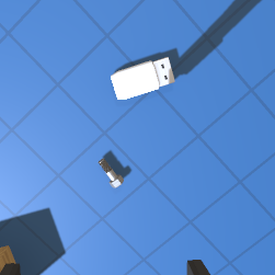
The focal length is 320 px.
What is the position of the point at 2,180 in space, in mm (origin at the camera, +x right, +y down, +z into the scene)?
(-107, 34, 243)

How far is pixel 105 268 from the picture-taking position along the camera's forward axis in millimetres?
266

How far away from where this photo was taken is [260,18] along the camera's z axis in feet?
0.76

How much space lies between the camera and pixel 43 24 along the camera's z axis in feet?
0.72

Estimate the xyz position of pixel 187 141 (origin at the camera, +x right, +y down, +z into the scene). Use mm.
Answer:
(37, 3, 247)

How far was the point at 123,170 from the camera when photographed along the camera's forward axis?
9.77 inches

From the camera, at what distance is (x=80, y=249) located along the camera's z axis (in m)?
0.26

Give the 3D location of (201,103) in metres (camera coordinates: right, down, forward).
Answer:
(0.046, -0.025, 0.241)

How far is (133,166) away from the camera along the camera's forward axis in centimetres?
24.8

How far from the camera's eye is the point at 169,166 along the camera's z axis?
0.820 ft

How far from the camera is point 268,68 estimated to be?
0.24m

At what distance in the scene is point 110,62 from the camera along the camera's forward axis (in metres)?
0.23
